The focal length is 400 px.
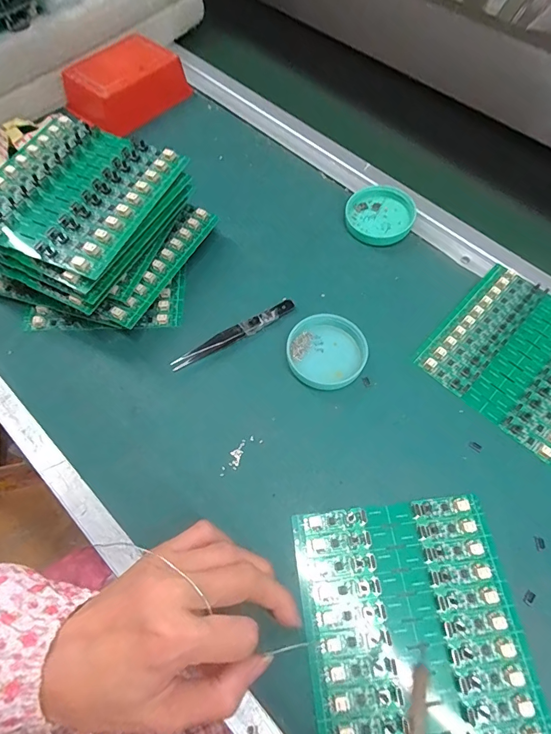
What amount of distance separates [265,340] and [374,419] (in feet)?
0.362

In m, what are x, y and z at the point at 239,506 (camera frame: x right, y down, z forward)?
(-0.026, 0.099, 0.284)

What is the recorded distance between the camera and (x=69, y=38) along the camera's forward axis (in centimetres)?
45.4

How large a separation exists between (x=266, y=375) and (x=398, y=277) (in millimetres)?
163

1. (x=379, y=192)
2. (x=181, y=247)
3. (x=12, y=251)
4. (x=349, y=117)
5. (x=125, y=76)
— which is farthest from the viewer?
(x=349, y=117)

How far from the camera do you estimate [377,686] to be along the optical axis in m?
0.238

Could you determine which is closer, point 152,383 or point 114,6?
point 152,383

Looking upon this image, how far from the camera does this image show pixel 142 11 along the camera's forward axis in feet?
1.648

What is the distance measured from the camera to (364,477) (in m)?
0.293

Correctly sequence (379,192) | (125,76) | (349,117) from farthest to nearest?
(349,117) > (125,76) > (379,192)

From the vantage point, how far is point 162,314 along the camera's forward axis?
34.7 centimetres

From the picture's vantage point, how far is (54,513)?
1008 millimetres

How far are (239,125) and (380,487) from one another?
17.12 inches

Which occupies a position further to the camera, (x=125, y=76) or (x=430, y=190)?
(x=430, y=190)

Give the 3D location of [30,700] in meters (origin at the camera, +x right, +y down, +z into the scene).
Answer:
(-0.121, 0.164, 0.197)

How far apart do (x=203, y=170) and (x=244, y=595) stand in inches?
15.90

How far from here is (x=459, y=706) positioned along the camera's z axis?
235 mm

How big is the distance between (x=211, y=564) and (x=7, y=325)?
271mm

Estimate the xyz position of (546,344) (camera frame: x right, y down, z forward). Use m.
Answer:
(0.231, -0.019, 0.341)

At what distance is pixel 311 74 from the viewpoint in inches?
23.39

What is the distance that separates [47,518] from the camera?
3.293 feet

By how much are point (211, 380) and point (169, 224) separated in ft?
0.481

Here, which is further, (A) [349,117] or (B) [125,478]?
(A) [349,117]
